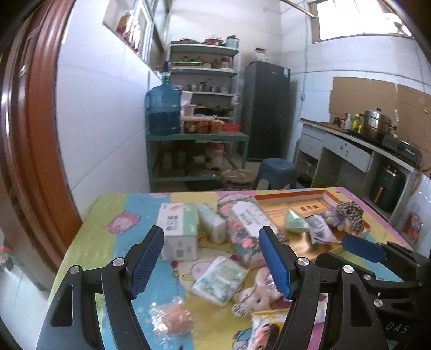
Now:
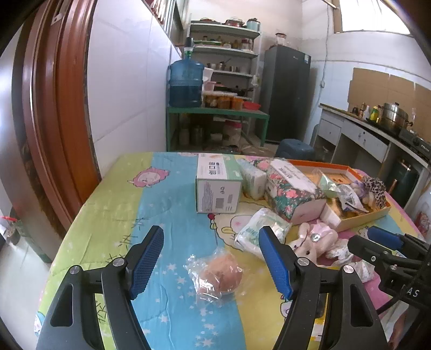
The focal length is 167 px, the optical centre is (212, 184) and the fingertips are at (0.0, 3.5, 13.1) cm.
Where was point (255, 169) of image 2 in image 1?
[215, 217]
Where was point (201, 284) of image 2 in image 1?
[159, 327]
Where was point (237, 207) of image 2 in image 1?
[197, 255]
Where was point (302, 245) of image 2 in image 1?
[253, 294]
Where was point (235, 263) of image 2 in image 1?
[186, 313]
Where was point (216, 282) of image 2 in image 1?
[169, 327]
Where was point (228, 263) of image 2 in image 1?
[178, 313]
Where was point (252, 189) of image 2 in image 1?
[213, 236]
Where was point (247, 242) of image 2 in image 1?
[202, 291]
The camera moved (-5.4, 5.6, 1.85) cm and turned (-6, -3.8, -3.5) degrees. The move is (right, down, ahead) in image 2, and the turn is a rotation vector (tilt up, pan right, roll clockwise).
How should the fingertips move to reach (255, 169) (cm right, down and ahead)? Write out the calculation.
Match in image 1: (215, 217)
Lens distortion: small
With the camera's turn undone = (215, 217) rotated by (6, 3.8, 3.5) degrees = (225, 200)
Parallax in y = 200 - 169 = 31 px
Pixels from centre = 200 - 184 = 16 px
Depth = (focal length * move down - pixels from centre * move ahead) / parallax = (167 * 5.6 - 16 * 1.85) / 31 = (935.2 - 29.6) / 31 = 905.6 / 31 = 29.2 cm
Right of the camera: about 7.7 cm
Down from the camera: about -2.7 cm
From the fingertips = (right, down, depth) - fingertips = (7.7, -2.7, 29.2) - (0.0, 3.5, 13.1) = (7.7, -6.2, 16.1) cm
Between the fingers? no
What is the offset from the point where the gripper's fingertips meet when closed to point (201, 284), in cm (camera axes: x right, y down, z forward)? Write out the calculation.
Match in image 1: (159, 327)
Lens distortion: too large to triangulate
Depth: about 14.2 cm
Right of the camera: about -1.1 cm
Down from the camera: about 9.8 cm
From the fingertips = (right, down, depth) - fingertips = (-1.1, 9.8, 14.2) - (0.0, 3.5, 13.1) = (-1.1, 6.3, 1.1) cm
Between the fingers? no
